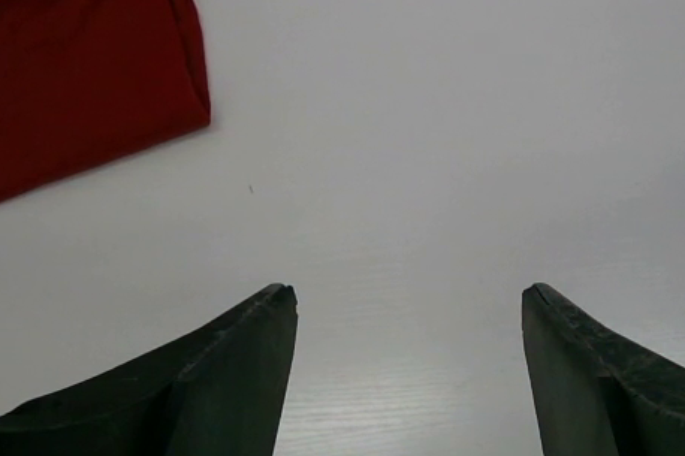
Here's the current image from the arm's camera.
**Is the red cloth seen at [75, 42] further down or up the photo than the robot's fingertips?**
The red cloth seen at [75, 42] is further up in the photo.

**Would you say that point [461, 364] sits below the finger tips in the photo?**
Yes.

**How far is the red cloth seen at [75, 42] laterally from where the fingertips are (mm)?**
Just about 260mm to the left.

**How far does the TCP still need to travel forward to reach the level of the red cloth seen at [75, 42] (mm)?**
The red cloth seen at [75, 42] is 302mm ahead.

